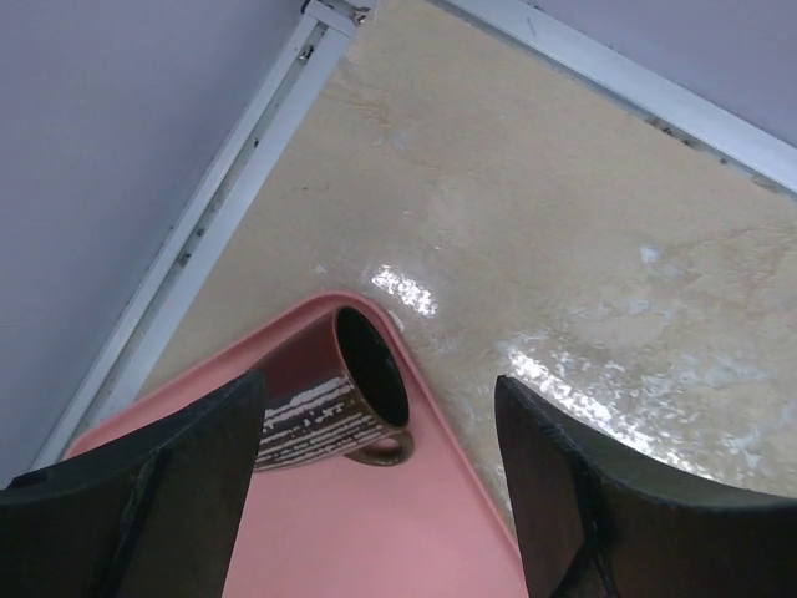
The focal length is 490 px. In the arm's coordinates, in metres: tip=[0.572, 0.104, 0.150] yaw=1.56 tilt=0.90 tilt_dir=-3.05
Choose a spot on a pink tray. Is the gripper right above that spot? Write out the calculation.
Pink tray: pixel (339, 526)
Spot straight below the gripper: (414, 359)
Offset right in the picture ≈ -0.044 m
Offset up in the picture ≈ -0.095 m
Picture right, in the arm's axes = (cos(yaw), sin(yaw)) = (cos(1.56), sin(1.56)) = (0.011, 1.000)
Picture up, in the arm's axes = (-sin(yaw), cos(yaw)) = (-1.000, 0.011)
Move = offset right * picture right + offset up * picture up = -0.044 * (0.011, 1.000) + (-0.095) * (-1.000, 0.011) = (0.095, -0.045) m
Goal = tip + move = (0.572, 0.104) + (0.095, -0.045) = (0.667, 0.059) m
Distance to move = sqrt(0.095^2 + (-0.045)^2) = 0.105 m
Lined up (within 0.02 m)? 0.105 >= 0.02, so no
